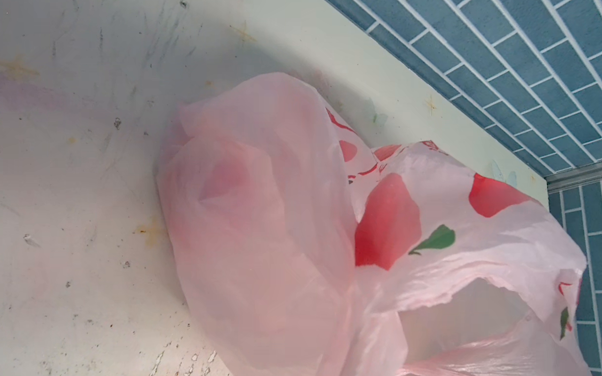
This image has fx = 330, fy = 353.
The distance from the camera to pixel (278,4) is 42 cm.
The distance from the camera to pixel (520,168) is 72 cm.
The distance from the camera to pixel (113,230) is 26 cm.
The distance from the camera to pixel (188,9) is 35 cm.
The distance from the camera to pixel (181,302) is 27 cm.
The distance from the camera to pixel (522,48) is 51 cm.
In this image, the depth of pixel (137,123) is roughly 29 cm.
